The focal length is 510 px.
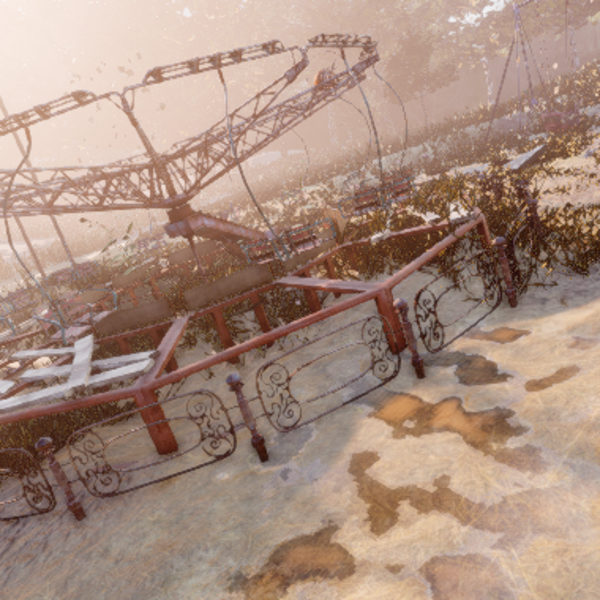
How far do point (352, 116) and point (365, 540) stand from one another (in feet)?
246

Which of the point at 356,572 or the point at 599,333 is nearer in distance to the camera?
the point at 356,572

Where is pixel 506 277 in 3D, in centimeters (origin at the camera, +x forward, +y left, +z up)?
(670, -273, 30)

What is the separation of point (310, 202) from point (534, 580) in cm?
2072

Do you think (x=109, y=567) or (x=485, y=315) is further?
(x=485, y=315)

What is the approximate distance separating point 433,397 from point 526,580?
236cm

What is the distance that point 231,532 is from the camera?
4354 mm

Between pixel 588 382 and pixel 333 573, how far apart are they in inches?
113

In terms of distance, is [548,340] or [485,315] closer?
[548,340]

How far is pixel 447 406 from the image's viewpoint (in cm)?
513

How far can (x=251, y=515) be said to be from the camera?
4494mm

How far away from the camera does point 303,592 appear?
3.51m

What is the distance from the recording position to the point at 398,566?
11.4ft

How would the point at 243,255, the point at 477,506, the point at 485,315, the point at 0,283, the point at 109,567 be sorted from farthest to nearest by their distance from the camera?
the point at 0,283, the point at 243,255, the point at 485,315, the point at 109,567, the point at 477,506

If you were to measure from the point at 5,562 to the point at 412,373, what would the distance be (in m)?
4.64

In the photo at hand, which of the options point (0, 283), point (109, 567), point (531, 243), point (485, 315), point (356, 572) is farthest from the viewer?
point (0, 283)

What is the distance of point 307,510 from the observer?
429cm

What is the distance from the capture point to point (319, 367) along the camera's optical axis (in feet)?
22.9

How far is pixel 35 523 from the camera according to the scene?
18.0ft

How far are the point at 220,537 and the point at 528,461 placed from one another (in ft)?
8.60

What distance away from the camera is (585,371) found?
4862 mm

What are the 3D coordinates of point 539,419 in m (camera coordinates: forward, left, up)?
(4.47, -2.11, -1.05)

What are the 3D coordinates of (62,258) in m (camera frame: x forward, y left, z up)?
(36.88, 17.37, 3.06)
